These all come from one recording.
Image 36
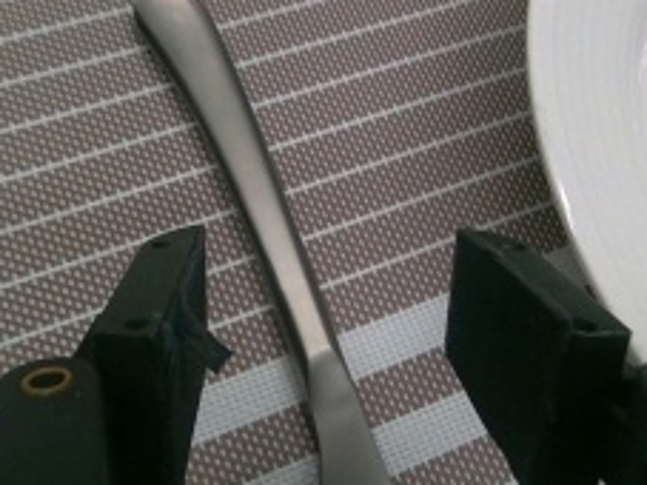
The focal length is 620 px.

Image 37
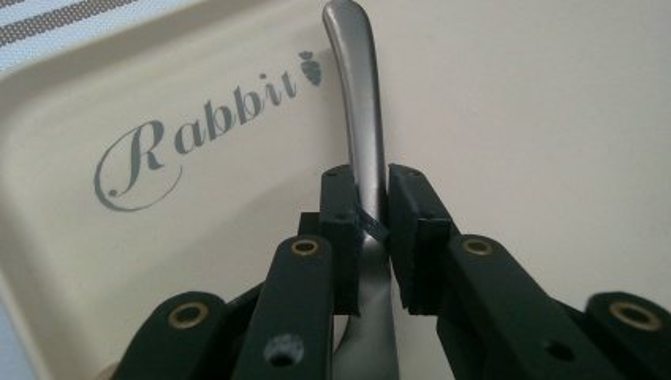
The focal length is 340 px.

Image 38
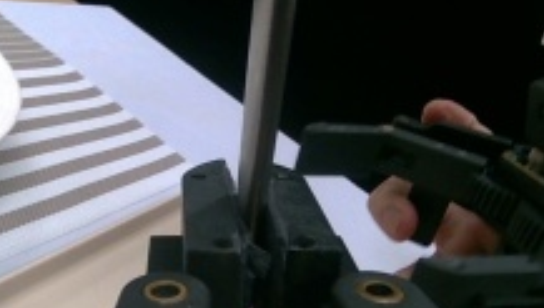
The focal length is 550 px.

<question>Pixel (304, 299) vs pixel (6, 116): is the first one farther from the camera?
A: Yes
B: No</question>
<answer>B</answer>
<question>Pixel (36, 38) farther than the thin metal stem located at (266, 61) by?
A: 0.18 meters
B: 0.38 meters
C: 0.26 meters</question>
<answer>B</answer>
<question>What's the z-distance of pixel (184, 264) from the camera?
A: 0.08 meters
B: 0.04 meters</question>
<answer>A</answer>
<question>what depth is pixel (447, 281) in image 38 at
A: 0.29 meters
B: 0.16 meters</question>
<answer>B</answer>
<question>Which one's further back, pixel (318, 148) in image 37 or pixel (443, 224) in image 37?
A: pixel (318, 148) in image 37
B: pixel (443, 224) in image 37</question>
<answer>A</answer>
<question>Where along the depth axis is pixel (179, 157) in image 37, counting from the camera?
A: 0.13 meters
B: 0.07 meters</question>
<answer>A</answer>
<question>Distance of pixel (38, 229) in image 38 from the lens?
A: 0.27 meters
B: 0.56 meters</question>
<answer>A</answer>
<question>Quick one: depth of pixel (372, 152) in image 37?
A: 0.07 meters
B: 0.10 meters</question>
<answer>B</answer>
